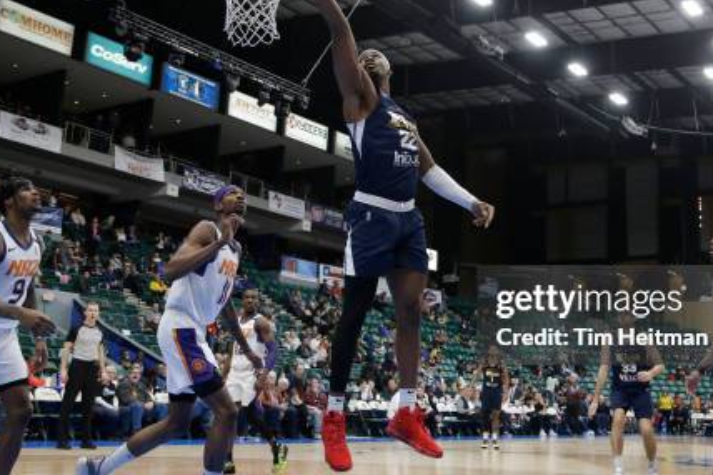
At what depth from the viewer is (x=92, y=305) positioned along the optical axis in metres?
12.2

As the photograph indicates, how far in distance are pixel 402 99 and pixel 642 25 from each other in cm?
918

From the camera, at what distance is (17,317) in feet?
17.7

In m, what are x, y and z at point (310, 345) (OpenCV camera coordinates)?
(-1.15, 2.72, 23.03)

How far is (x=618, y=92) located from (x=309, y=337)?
13580 millimetres

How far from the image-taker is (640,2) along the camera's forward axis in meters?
22.7

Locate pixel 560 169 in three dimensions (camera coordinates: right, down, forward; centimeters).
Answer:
(876, -293, 3869)

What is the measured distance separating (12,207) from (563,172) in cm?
3453

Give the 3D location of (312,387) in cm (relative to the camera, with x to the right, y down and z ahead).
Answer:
(-90, 307, 1883)

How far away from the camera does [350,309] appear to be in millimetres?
4364

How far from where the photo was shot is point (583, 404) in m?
26.7

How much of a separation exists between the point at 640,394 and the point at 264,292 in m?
18.2

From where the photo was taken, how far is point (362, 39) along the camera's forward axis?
83.0 feet

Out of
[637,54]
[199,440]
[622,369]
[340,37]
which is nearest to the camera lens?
[340,37]

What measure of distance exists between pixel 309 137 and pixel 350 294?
26.1 m

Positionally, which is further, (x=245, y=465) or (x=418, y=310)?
(x=245, y=465)

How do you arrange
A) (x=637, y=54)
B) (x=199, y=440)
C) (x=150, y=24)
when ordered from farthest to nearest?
1. (x=637, y=54)
2. (x=150, y=24)
3. (x=199, y=440)

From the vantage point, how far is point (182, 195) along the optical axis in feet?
90.4

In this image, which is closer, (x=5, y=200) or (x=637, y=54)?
(x=5, y=200)

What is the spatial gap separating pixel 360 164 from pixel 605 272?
33.5 metres

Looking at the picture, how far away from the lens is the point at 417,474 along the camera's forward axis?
10497mm

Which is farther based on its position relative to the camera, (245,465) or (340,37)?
(245,465)

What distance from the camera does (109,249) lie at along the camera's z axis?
79.2ft
